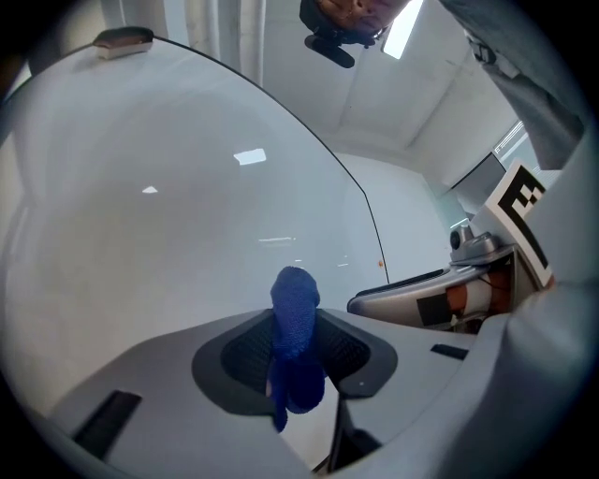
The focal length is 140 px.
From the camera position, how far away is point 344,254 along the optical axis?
0.33 meters

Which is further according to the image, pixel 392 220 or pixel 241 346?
pixel 392 220

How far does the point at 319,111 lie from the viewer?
1.40 metres

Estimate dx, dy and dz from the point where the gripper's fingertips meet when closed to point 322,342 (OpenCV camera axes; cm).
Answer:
(1.0, 2.3, -2.0)

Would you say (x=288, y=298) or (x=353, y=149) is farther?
(x=353, y=149)

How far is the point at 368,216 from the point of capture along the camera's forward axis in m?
0.71

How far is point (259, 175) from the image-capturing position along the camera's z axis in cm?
19.0

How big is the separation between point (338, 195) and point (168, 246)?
1.395 ft

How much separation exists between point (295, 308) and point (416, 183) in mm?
2080

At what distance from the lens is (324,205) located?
31.7 cm

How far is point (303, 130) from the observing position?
385mm

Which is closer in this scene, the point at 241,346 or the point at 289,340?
the point at 241,346

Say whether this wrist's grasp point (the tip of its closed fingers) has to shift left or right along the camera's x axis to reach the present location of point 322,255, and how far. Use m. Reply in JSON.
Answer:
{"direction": "right", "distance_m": 0.035}

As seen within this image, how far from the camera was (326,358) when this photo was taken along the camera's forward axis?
83mm

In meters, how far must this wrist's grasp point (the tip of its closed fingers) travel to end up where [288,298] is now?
0.02

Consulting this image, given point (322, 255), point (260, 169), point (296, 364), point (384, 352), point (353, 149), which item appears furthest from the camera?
point (353, 149)

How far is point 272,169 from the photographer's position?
0.21 metres

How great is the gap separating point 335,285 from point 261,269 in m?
0.17

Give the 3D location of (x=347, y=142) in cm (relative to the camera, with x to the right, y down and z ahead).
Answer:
(68.6, -135.7, 168.8)

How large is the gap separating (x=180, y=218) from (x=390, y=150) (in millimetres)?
2767

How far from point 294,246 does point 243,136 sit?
7.57 inches

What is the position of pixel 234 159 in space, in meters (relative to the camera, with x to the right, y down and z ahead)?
(-0.085, -0.106, 0.162)

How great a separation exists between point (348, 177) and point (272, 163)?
53.4 cm

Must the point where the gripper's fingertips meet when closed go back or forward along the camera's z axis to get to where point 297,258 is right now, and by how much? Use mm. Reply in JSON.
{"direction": "forward", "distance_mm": 90}

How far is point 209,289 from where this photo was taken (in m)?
0.11

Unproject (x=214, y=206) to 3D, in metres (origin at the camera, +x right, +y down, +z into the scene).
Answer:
(-0.086, -0.034, 0.130)

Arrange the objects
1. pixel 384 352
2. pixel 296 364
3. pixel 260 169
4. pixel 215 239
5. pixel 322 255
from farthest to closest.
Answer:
pixel 322 255, pixel 260 169, pixel 215 239, pixel 296 364, pixel 384 352
